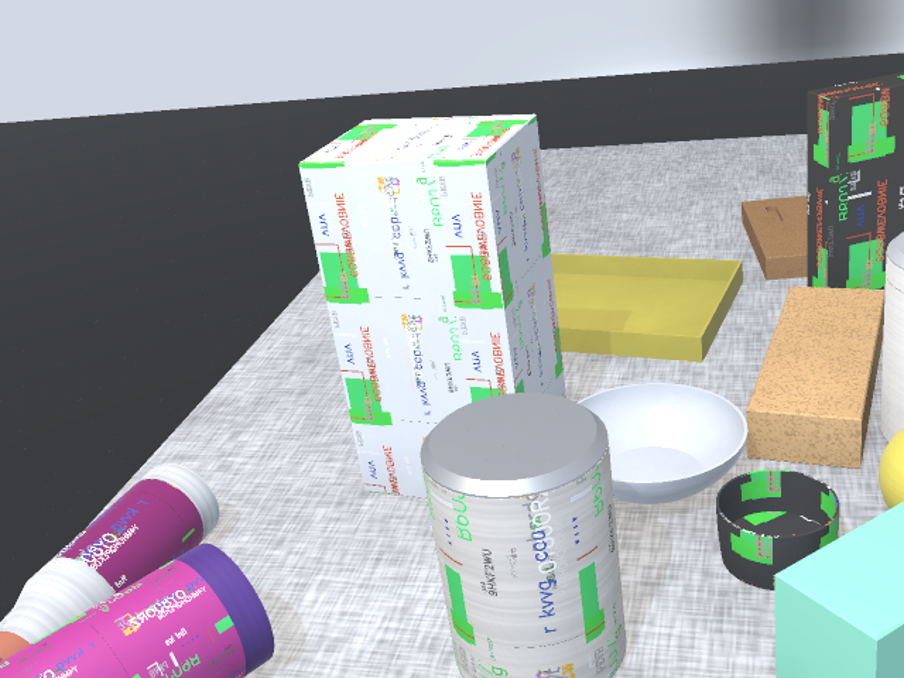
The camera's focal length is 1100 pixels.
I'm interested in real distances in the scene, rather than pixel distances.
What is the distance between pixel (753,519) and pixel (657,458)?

7.4 cm

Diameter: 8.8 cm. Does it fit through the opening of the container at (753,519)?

No

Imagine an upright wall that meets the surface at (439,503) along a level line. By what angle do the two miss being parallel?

1 deg

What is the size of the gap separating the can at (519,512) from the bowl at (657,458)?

5.0 cm

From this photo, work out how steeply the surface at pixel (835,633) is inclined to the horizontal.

90 deg

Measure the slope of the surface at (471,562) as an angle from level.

90 deg

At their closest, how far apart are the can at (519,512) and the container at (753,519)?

6.0 cm

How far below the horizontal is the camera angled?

25 deg

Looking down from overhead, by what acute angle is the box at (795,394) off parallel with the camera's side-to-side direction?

67 deg

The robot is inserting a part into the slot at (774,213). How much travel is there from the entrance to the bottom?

0.4 cm

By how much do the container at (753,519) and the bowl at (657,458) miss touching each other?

1.0 cm

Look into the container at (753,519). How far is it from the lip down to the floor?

2.3 cm

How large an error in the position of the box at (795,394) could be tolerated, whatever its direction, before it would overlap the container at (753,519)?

5.3 cm

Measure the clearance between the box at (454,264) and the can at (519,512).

6.9 cm

